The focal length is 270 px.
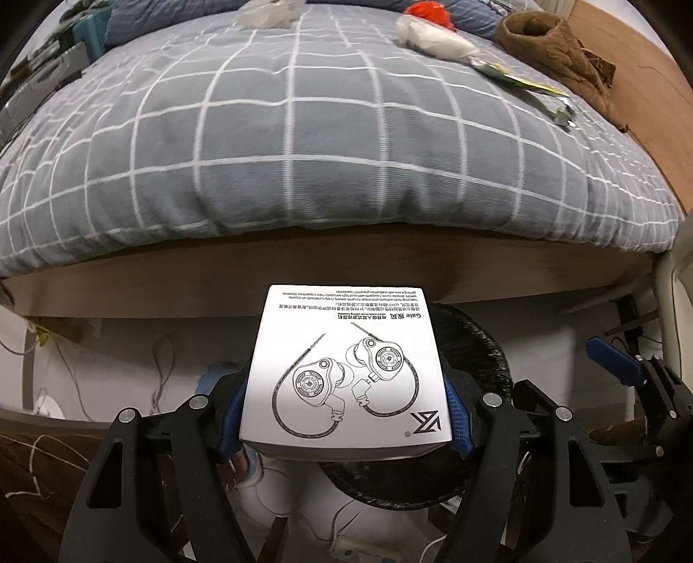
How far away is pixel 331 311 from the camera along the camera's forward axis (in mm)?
106

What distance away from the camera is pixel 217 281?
0.231 metres

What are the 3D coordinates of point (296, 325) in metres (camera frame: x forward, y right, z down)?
(0.101, -0.018, 0.016)

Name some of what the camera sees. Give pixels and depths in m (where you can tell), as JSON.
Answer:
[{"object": "black-lined trash bin", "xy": [484, 346], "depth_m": 0.327}, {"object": "grey checked duvet", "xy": [328, 143], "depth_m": 0.120}, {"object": "white earphone box", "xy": [346, 372], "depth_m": 0.089}, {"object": "green-yellow wrapper", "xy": [519, 82]}, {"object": "white wad", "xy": [433, 37]}, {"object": "brown garment", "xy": [558, 56]}]

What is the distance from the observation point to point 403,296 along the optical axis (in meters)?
0.114

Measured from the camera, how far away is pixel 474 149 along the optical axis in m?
0.128

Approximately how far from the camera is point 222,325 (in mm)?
563

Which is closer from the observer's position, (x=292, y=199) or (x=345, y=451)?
(x=345, y=451)

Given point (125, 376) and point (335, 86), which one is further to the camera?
point (125, 376)

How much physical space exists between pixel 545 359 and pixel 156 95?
94.3cm

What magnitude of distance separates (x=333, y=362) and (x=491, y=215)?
0.447 ft

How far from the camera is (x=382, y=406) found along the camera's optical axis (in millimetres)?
81

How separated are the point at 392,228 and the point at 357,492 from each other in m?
0.293

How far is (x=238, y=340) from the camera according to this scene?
554mm

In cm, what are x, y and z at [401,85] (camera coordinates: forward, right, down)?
(12.3, 3.4, -11.8)

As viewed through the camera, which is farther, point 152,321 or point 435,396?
point 152,321

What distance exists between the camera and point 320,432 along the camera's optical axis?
74 millimetres

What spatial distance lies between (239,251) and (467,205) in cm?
16.2
